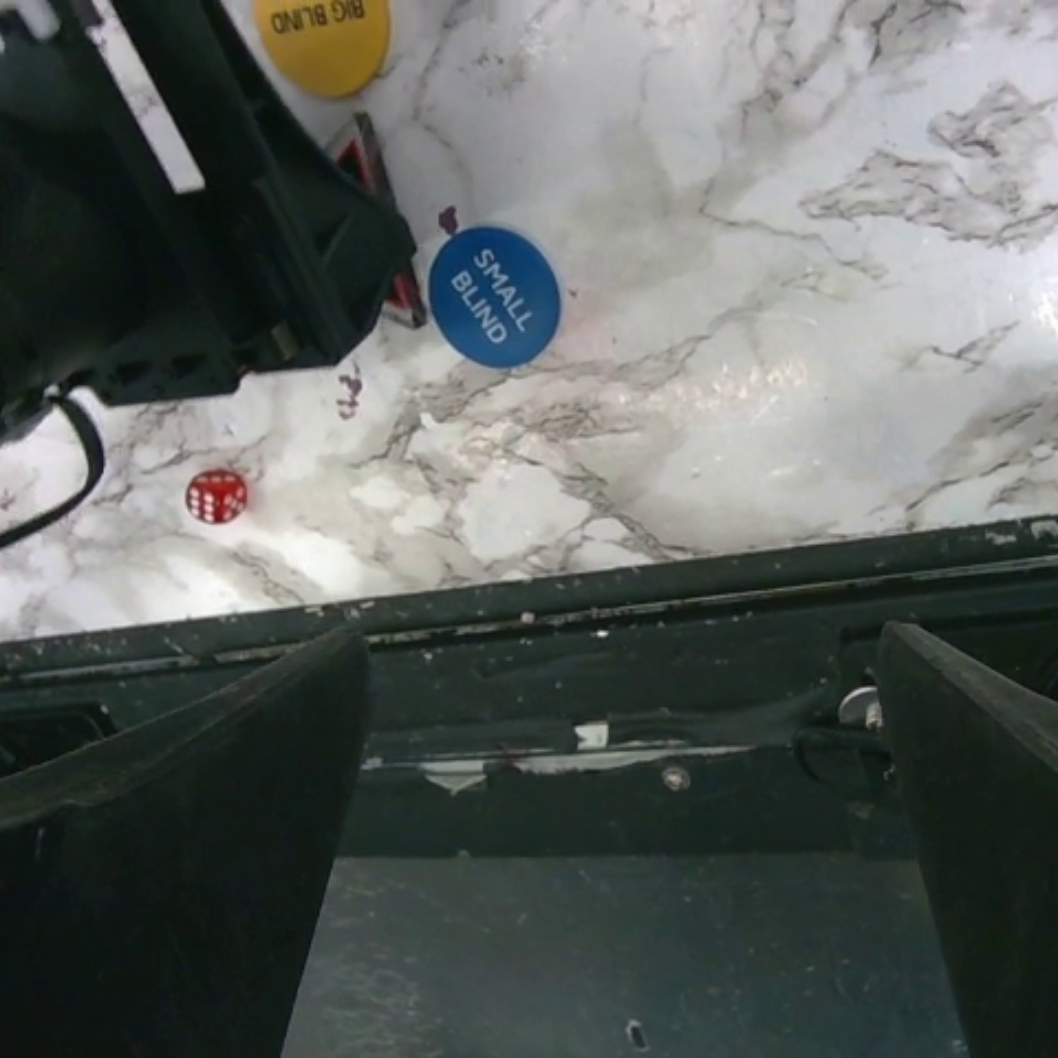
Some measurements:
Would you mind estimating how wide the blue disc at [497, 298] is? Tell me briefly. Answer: Probably around 4.9 centimetres.
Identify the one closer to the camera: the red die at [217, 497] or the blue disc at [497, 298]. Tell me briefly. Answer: The blue disc is nearer.
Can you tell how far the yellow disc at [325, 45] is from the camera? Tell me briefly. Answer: Approximately 27.8 centimetres.
